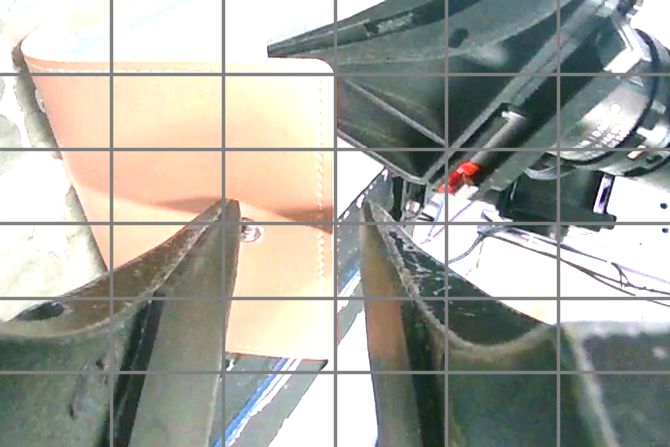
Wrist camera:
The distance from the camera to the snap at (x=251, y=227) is 153mm.
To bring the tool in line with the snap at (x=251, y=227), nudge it left.
